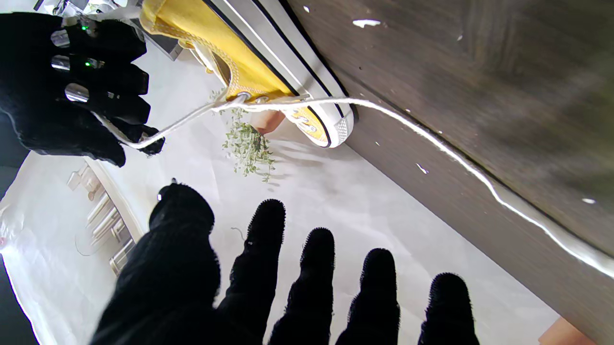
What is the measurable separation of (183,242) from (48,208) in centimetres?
115.3

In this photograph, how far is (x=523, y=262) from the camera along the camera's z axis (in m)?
0.299

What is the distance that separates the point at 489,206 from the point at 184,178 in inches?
27.24

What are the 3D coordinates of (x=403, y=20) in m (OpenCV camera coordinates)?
(0.040, -0.063, 0.099)

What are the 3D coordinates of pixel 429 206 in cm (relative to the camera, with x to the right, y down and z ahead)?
(23.6, 3.6, 46.8)

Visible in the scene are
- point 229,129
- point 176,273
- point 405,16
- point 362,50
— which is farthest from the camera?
point 229,129

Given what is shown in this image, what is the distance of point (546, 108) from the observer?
83 mm

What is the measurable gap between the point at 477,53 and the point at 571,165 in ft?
0.191

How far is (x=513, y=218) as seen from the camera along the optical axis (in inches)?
7.56

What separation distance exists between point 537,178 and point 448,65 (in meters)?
0.073

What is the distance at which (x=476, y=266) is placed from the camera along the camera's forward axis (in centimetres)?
47.4

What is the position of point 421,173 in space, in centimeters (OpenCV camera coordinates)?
(14.0, -1.4, 29.5)

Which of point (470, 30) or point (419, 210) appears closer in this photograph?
point (470, 30)

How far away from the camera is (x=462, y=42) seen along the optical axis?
0.086 meters

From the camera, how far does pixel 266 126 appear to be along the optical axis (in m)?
0.636

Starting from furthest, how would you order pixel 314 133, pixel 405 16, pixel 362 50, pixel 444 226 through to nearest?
pixel 444 226, pixel 314 133, pixel 362 50, pixel 405 16

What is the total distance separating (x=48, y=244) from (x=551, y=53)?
1211 millimetres

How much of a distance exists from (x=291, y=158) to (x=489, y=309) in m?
0.478

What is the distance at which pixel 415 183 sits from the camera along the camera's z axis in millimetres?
373

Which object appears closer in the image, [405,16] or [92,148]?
[405,16]

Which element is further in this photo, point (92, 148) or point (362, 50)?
point (92, 148)

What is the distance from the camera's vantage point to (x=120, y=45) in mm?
195

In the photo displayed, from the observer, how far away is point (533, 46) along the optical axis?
0.069 meters
